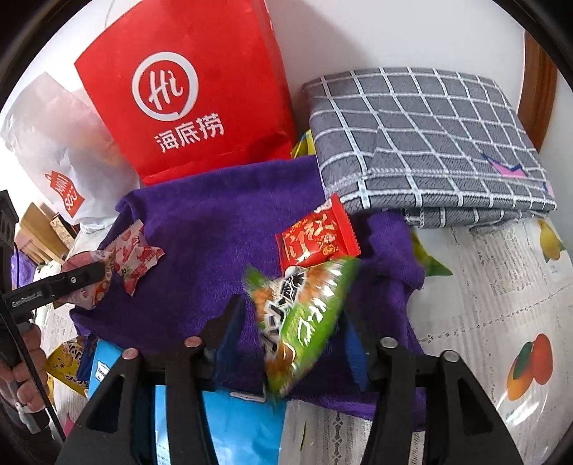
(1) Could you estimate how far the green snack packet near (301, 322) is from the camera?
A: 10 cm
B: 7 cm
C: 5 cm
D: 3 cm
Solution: A
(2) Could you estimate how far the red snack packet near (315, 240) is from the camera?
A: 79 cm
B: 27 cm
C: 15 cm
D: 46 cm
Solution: C
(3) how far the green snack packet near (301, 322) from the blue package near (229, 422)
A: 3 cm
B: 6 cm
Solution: B
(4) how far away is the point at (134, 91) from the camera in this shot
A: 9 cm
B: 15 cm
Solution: B
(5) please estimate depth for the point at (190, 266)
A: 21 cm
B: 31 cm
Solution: A
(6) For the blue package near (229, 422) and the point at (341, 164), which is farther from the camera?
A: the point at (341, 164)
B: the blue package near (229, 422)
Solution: A
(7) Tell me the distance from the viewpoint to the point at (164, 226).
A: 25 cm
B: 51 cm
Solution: A
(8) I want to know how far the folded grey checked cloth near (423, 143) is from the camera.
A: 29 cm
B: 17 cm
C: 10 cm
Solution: B
